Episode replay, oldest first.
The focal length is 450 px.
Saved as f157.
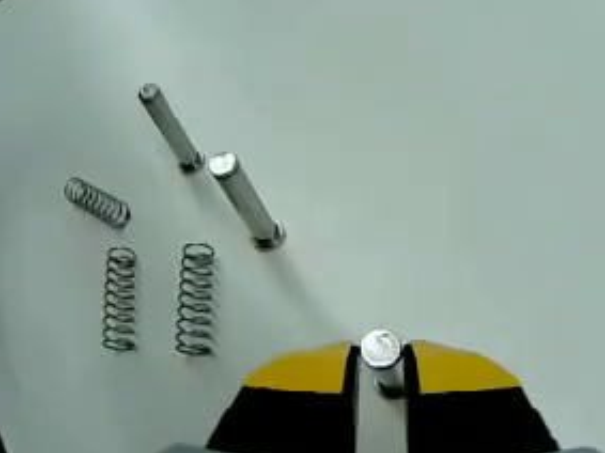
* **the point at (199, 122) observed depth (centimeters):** 27.5
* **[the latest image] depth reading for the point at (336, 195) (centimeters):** 22.2
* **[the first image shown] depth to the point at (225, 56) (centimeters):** 30.5
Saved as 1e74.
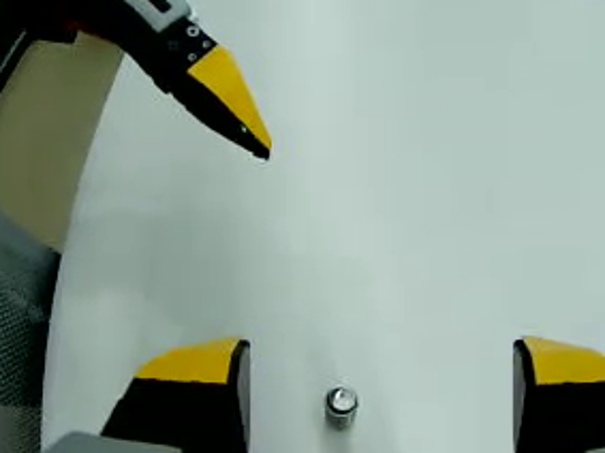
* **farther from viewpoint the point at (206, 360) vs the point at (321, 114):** point at (321, 114)
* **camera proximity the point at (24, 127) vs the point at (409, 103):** point at (409, 103)
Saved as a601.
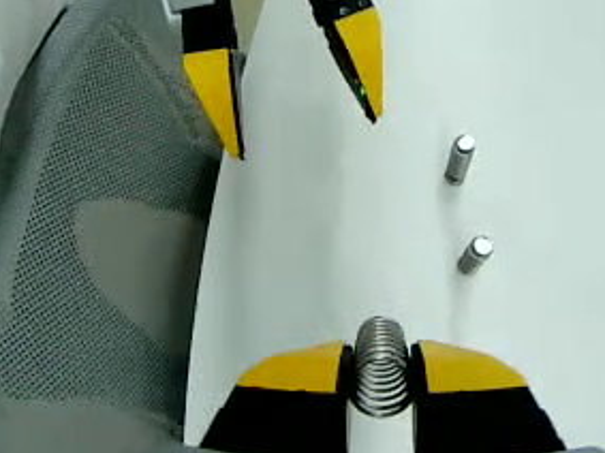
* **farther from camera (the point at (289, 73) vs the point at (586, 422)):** point at (289, 73)
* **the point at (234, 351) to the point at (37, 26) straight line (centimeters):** 27.3
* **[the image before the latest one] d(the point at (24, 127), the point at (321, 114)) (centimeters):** 158.1
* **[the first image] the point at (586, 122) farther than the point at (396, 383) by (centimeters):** 4.0
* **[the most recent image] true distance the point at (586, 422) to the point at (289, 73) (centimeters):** 38.8
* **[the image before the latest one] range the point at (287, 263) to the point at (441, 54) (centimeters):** 29.4
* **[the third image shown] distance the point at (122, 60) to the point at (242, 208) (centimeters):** 16.2
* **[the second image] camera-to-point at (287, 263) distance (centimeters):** 30.8
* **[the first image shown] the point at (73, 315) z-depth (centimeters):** 22.3
